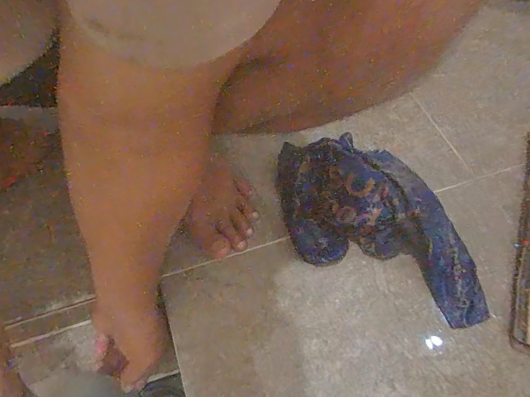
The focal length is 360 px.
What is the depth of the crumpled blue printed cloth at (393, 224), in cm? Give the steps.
Edges: (284, 143), (489, 317)
True size ≈ 35.7 cm
Apparent size = √((489 - 284)² + (317 - 143)²) = 269 px
Distance = focal length × true size / apparent size = 360 × 35.7 / 269 = 47.8 cm
